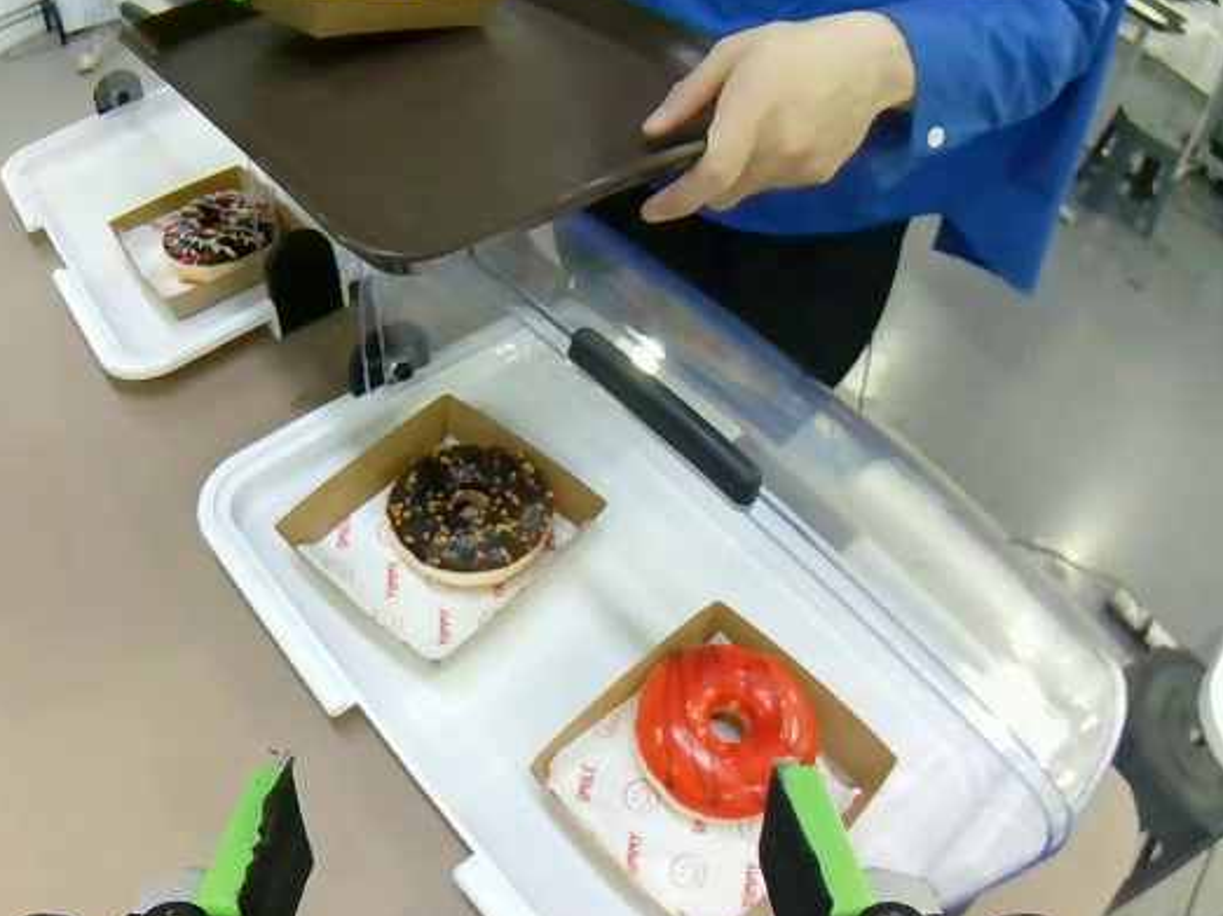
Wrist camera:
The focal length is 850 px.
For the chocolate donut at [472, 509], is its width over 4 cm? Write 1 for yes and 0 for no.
1
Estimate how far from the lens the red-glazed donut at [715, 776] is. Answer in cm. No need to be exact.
The distance between the lens and the red-glazed donut at [715, 776] is 39 cm.
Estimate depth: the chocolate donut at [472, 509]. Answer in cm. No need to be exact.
From the lens, the chocolate donut at [472, 509] is about 48 cm away.
